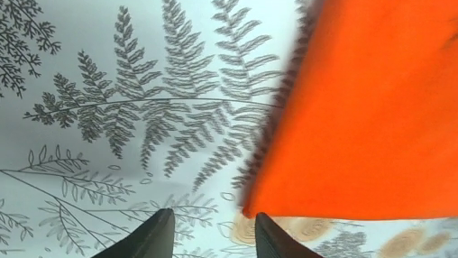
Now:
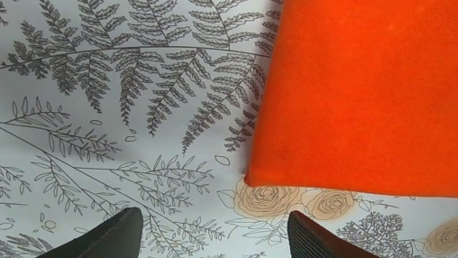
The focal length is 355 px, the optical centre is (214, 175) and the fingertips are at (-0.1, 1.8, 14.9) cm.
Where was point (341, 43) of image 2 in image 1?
[346, 99]
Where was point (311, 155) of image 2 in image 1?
[306, 189]
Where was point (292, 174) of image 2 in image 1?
[288, 205]
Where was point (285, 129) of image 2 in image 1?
[288, 167]
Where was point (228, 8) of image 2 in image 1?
[255, 66]
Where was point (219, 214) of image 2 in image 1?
[217, 243]
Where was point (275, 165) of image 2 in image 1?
[274, 199]
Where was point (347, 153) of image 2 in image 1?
[333, 187]
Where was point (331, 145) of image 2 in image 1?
[322, 180]
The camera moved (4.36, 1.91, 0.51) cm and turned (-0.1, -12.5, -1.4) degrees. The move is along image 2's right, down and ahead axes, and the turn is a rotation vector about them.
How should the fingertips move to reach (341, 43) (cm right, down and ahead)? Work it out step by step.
In image 1: (346, 99)
Lens distortion: small
With the camera's turn undone = (346, 99) rotated by (0.1, 12.5, 1.4) degrees = (446, 94)
Shift in x = 446 - 341 = 105 px
Pixels from centre = 446 - 214 = 232 px
Depth = (focal length * move right - pixels from centre * move ahead) / shift = (355 * 4.36 - 232 * 0.51) / 105 = (1547.8 - 118.32) / 105 = 1429.48 / 105 = 13.6 cm
Right of the camera = (x - centre x) * depth / focal length = (341 - 214) * 13.6 / 355 = 4.9 cm
Down from the camera = (y - centre y) * depth / focal length = (43 - 175) * 13.6 / 355 = -5.1 cm
Offset = (right, down, depth) - fingertips = (4.9, -5.1, 13.6) - (-0.1, 1.8, 14.9) = (5.0, -6.9, -1.3) cm
Between the fingers? no
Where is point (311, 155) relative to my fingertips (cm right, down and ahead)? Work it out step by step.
In image 1: (306, 189)
Lens distortion: small
With the camera's turn undone = (306, 189) rotated by (0.1, 12.5, 1.4) degrees = (395, 193)
Shift in x = 395 - 311 = 84 px
Pixels from centre = 395 - 214 = 181 px
Depth = (focal length * move right - pixels from centre * move ahead) / shift = (355 * 4.36 - 181 * 0.51) / 84 = (1547.8 - 92.31) / 84 = 1455.49 / 84 = 17.3 cm
Right of the camera = (x - centre x) * depth / focal length = (311 - 214) * 17.3 / 355 = 4.7 cm
Down from the camera = (y - centre y) * depth / focal length = (155 - 175) * 17.3 / 355 = -1.0 cm
Offset = (right, down, depth) - fingertips = (4.7, -1.0, 17.3) - (-0.1, 1.8, 14.9) = (4.8, -2.8, 2.4) cm
Between the fingers? no
